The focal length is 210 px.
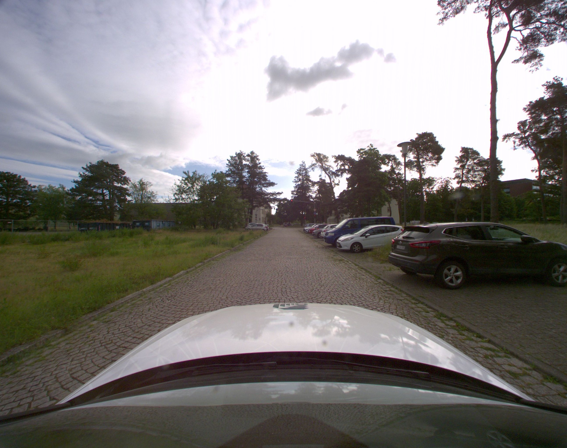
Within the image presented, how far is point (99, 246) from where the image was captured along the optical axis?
997cm

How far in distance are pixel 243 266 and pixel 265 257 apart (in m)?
2.25

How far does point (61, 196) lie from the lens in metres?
58.5

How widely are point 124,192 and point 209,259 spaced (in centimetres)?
7242

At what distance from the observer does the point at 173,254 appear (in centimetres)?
1018

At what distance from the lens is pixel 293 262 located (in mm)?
8249

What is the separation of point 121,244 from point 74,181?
56259 mm

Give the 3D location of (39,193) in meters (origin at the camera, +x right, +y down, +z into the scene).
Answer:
(-69.35, -8.10, 59.21)

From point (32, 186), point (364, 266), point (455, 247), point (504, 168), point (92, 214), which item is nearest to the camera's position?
point (455, 247)

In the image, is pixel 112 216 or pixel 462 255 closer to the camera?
pixel 462 255

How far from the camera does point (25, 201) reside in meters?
60.4

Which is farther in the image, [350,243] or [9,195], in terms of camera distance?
[9,195]

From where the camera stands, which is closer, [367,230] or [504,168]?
[367,230]

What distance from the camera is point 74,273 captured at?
21.2ft

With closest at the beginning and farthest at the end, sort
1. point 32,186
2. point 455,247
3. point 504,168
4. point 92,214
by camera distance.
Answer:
point 455,247
point 504,168
point 92,214
point 32,186

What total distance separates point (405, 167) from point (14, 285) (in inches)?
547

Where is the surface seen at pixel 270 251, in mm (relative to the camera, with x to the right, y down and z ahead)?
(-901, 1534, 11452)

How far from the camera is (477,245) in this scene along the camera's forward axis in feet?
16.6

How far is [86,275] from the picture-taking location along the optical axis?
5942mm

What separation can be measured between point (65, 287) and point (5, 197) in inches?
3536

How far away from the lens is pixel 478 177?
5721 centimetres

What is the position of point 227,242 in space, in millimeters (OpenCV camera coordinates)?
(-4050, 1294, 14278)

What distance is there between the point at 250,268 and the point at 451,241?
19.0ft
